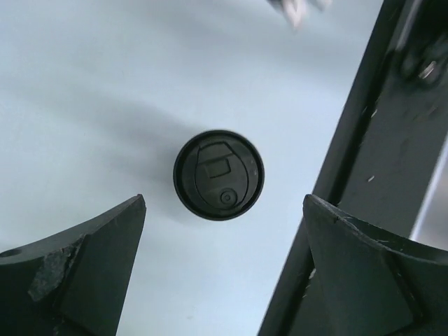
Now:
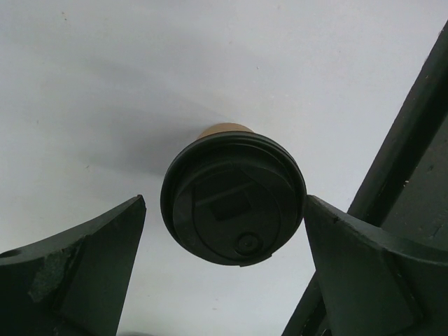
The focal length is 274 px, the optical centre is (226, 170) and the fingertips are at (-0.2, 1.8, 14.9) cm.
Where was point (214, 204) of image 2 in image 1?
[208, 166]
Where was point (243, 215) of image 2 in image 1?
[225, 176]
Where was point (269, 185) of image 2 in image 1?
[242, 156]
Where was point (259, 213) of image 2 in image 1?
[235, 176]
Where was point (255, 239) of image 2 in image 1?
[232, 195]
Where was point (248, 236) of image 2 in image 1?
[228, 193]
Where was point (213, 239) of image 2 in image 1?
[205, 191]
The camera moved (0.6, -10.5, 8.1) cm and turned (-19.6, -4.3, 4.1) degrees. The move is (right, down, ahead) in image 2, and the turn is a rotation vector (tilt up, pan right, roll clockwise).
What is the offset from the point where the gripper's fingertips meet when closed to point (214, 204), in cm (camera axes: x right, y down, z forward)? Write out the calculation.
In image 1: (208, 166)
Lens distortion: small
Corrected for the turn = (208, 166) rotated by (19.6, 4.3, -4.1) degrees = (224, 69)
Parallax in y = 69 - 204 = -135 px
Pixels from centre = 69 - 170 = -101 px
Depth = (focal length * move down - pixels from centre * move ahead) / parallax = (274 * (-10.5) - (-101) * 8.1) / (-135) = (-2877 - (-818.1)) / (-135) = -2058.9 / (-135) = 15.3 cm
Right of the camera = (x - centre x) * depth / focal length = (214 - 226) * 15.3 / 274 = -0.7 cm
Down from the camera = (y - centre y) * depth / focal length = (204 - 170) * 15.3 / 274 = 1.9 cm
From the fingertips = (right, down, depth) - fingertips = (-0.7, 1.9, 15.3) - (-0.2, 1.8, 14.9) = (-0.5, 0.1, 0.4) cm
Between the fingers? yes
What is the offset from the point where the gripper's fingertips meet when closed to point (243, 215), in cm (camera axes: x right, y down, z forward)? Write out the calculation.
In image 1: (225, 176)
Lens distortion: small
Corrected for the turn = (225, 176) rotated by (19.6, 4.3, -4.1) degrees = (243, 78)
Parallax in y = 78 - 215 = -137 px
Pixels from centre = 78 - 170 = -92 px
Depth = (focal length * move down - pixels from centre * move ahead) / parallax = (274 * (-10.5) - (-92) * 8.1) / (-137) = (-2877 - (-745.2)) / (-137) = -2131.8 / (-137) = 15.6 cm
Right of the camera = (x - centre x) * depth / focal length = (243 - 226) * 15.6 / 274 = 1.0 cm
Down from the camera = (y - centre y) * depth / focal length = (215 - 170) * 15.6 / 274 = 2.6 cm
From the fingertips = (right, down, depth) - fingertips = (1.0, 2.6, 15.6) - (-0.2, 1.8, 14.9) = (1.2, 0.8, 0.7) cm
Between the fingers? maybe
